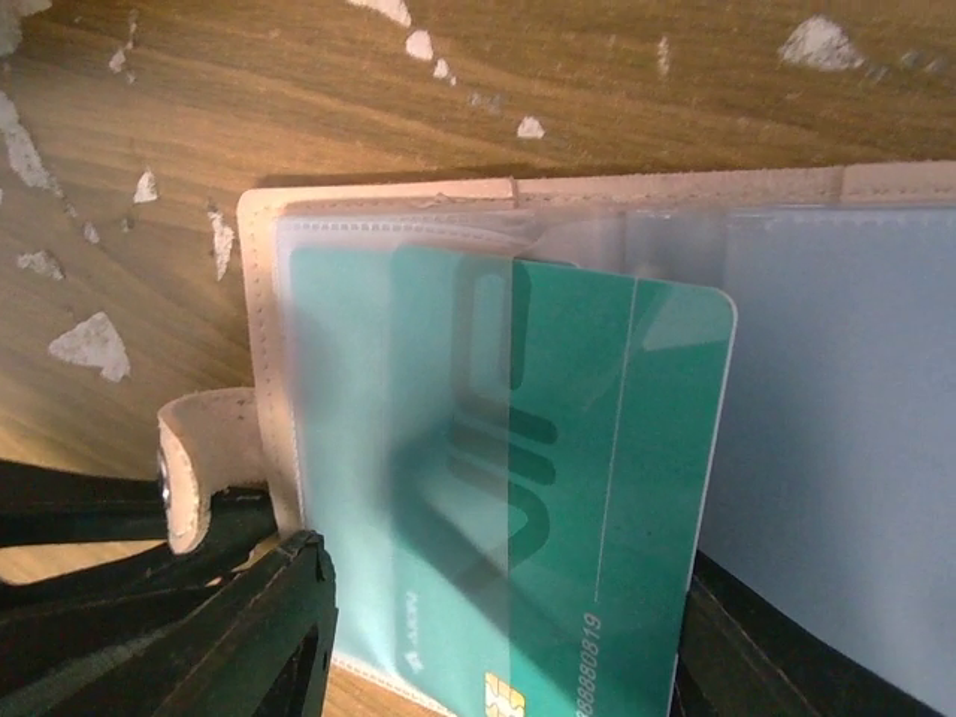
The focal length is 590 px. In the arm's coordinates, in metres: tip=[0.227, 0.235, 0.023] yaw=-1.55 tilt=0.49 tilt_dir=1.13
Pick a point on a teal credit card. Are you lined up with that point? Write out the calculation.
Teal credit card: pixel (505, 418)
Going straight down, the gripper lands at: (483, 561)
Gap right in the image ~ 0.006 m
Gap up in the image ~ 0.027 m
Image right, in the arm's axes = (cos(yaw), sin(yaw)) = (cos(-1.55), sin(-1.55)) = (0.021, -1.000)
Image up, in the arm's axes = (-sin(yaw), cos(yaw)) = (1.000, 0.021)
Move = gap right * image right + gap up * image up = 0.006 * (0.021, -1.000) + 0.027 * (1.000, 0.021) = (0.027, -0.005) m
Goal = tip + move = (0.227, 0.235) + (0.027, -0.005) = (0.254, 0.230) m
Length of the move = sqrt(0.027**2 + (-0.005)**2) = 0.027 m
Lined up (within 0.02 m)? 0.027 >= 0.02, so no
